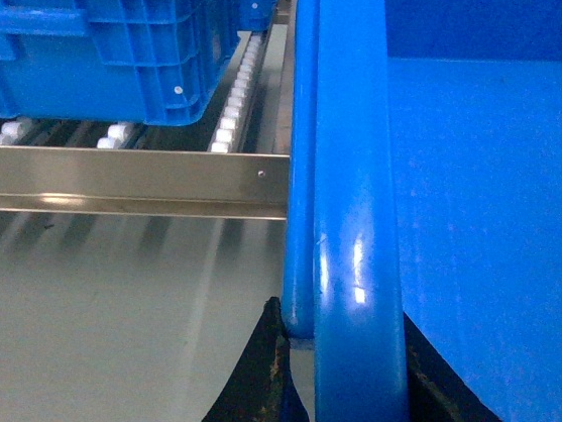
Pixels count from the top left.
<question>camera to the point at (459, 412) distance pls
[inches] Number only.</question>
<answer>2.4</answer>
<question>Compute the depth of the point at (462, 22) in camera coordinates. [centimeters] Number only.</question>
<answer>27.2</answer>
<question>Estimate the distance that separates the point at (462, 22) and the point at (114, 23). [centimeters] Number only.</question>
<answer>38.6</answer>
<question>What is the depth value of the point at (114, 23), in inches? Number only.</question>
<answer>19.0</answer>
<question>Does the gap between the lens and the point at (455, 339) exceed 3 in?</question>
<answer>yes</answer>
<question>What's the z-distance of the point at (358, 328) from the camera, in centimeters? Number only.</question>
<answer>6.8</answer>
